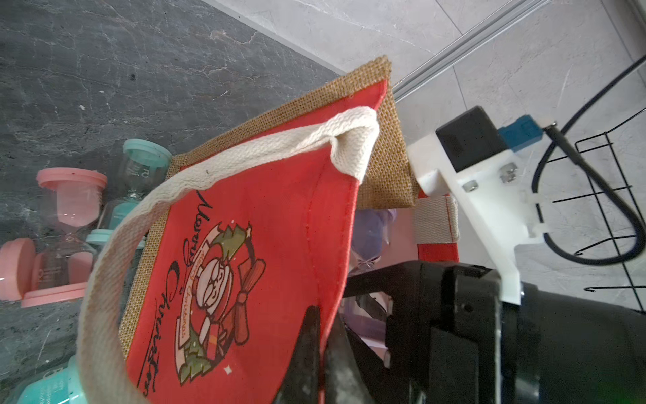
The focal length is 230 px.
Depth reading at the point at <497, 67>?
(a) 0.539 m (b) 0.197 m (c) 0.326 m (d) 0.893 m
a
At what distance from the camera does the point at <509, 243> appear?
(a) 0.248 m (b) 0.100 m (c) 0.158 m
b
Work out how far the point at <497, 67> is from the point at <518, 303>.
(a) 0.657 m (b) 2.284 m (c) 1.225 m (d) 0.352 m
a
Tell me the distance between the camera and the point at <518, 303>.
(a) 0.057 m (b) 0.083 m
b
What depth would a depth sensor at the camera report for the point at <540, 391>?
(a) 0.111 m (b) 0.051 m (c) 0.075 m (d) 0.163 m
c
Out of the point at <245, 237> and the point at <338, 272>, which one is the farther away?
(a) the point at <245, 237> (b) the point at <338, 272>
a
